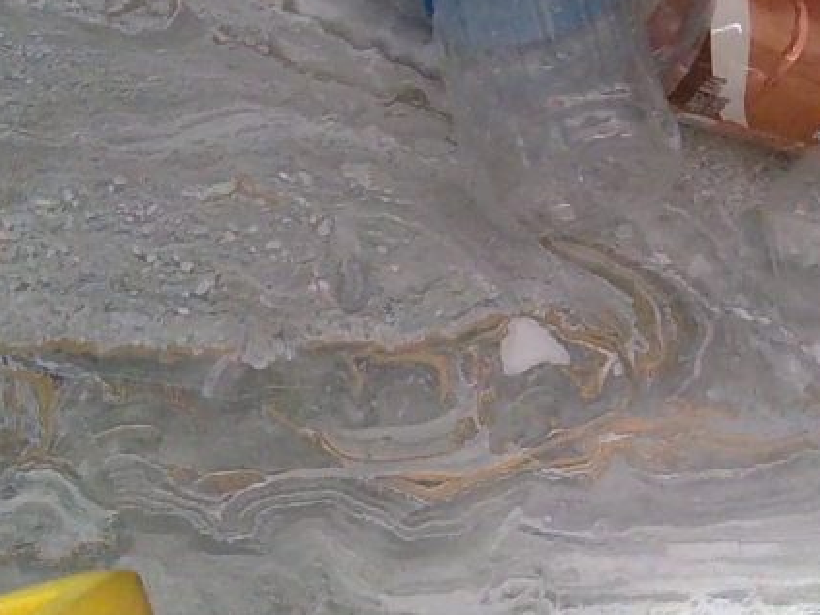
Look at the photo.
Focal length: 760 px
With x increasing rightward in the image, would sorting the list [the blue-labelled bottle near (557, 101), the brown bottle near (782, 51)] by descending x leave it unchanged?
no
If the brown bottle near (782, 51) were pushed directly away from the blue-labelled bottle near (557, 101), would it move to the left or right in the image?
right
